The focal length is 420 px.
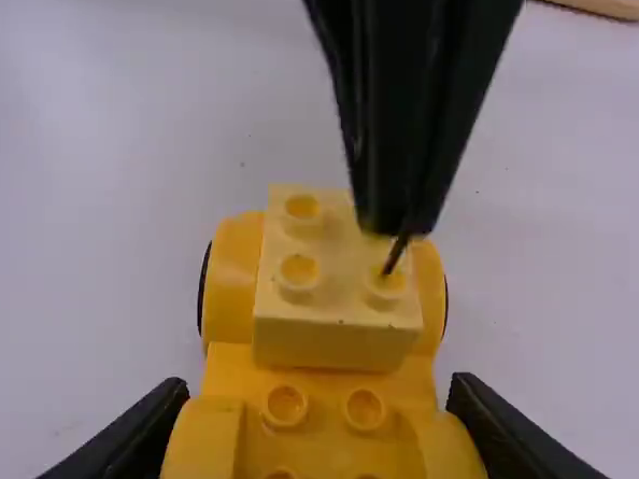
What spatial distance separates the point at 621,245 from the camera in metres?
0.169

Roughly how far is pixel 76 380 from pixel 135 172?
0.077m

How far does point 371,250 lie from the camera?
0.087 metres

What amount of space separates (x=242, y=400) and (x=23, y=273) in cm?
8.5

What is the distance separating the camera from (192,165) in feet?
0.525

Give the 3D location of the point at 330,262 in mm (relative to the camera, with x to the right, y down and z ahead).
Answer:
(2, 4, 83)

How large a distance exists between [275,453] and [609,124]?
249 mm

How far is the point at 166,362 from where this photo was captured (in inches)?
4.39

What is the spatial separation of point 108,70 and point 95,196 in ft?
0.259

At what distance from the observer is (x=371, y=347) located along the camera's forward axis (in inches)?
3.20

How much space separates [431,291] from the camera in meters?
0.096

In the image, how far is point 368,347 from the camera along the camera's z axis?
0.266 ft

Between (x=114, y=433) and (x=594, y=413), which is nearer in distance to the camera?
(x=114, y=433)

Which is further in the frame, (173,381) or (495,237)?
(495,237)

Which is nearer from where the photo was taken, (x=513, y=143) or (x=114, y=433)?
(x=114, y=433)

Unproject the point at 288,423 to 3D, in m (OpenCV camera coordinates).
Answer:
(-0.006, 0.034, 0.078)

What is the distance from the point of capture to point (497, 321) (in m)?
0.136
